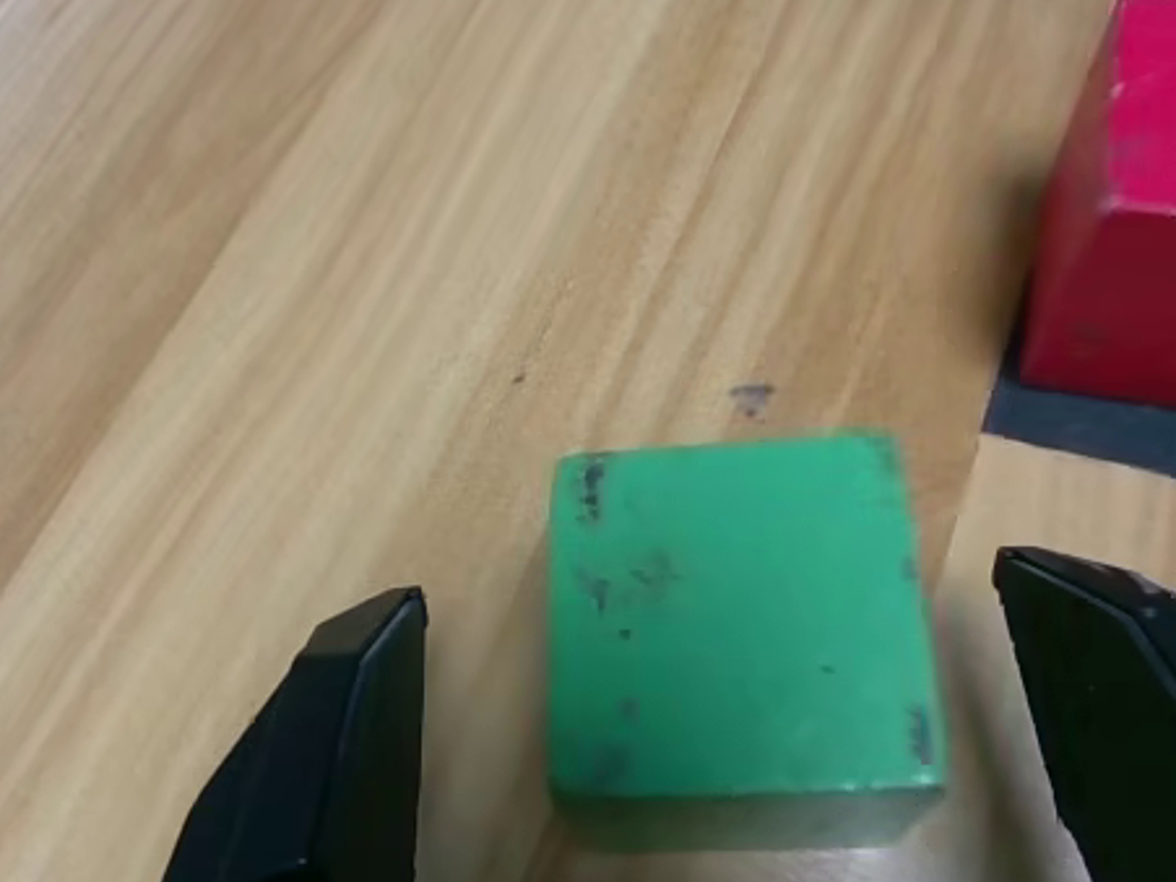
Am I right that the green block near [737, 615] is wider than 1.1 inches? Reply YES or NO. YES
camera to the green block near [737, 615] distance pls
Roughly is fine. The range from the camera to the green block near [737, 615] is 0.12 metres.
